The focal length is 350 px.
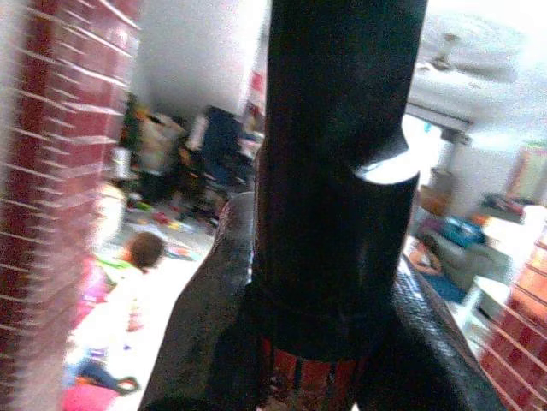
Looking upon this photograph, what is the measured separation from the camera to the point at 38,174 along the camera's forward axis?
0.496 meters

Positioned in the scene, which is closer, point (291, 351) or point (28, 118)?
point (291, 351)

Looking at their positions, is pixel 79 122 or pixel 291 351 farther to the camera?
pixel 79 122

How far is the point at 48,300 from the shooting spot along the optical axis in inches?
22.47

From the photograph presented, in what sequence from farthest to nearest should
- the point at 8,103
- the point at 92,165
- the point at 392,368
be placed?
the point at 92,165, the point at 8,103, the point at 392,368

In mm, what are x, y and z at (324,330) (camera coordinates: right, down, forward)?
(8, 20, 55)

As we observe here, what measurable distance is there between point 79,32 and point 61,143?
15.1 centimetres

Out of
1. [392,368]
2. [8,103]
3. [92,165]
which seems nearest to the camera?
[392,368]

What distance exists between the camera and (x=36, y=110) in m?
0.472

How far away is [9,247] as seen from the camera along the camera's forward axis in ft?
1.726

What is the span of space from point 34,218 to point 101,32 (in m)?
0.289

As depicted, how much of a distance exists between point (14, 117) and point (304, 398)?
0.573 m

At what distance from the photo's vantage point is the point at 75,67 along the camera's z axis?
18.93 inches

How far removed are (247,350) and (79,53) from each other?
1.757ft

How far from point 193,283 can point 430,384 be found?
42 millimetres

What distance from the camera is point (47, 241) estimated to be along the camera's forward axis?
1.728ft

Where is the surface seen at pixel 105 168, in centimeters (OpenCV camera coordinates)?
(-31.3, -6.8, 63.6)

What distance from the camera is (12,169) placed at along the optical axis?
494 millimetres

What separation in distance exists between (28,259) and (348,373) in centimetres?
61.4

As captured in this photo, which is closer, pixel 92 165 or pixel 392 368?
pixel 392 368

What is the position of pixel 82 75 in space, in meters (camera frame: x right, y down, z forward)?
(-0.271, -0.181, 0.483)

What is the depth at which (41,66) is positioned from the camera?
458 mm

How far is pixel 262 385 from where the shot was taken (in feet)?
0.205
